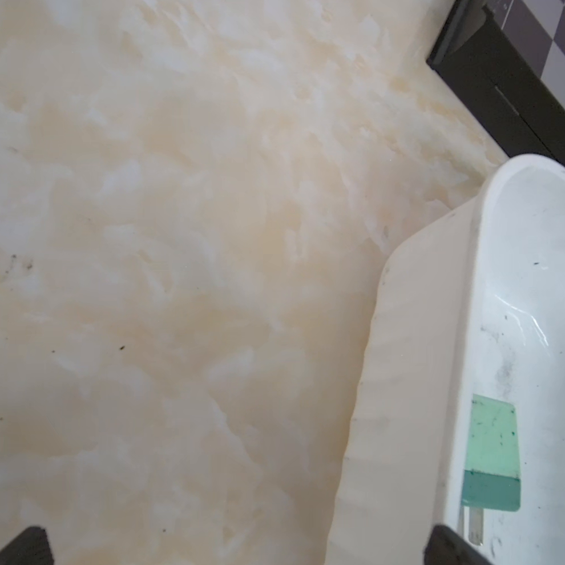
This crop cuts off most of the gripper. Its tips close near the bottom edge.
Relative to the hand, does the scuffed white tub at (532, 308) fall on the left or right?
right
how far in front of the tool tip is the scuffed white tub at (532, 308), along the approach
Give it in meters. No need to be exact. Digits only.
0.14
